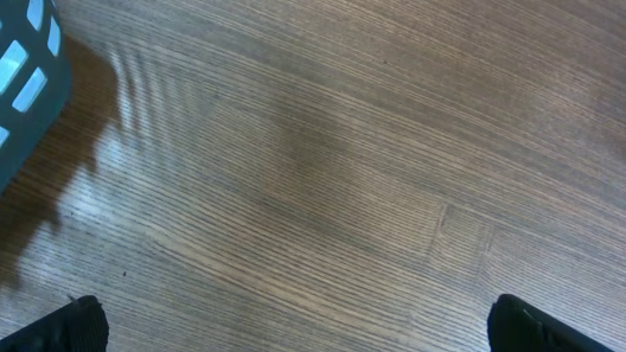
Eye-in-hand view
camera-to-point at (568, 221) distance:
273 mm
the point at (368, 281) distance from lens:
236 mm
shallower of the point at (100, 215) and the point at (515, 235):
The point at (100, 215)
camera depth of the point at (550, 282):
260 mm
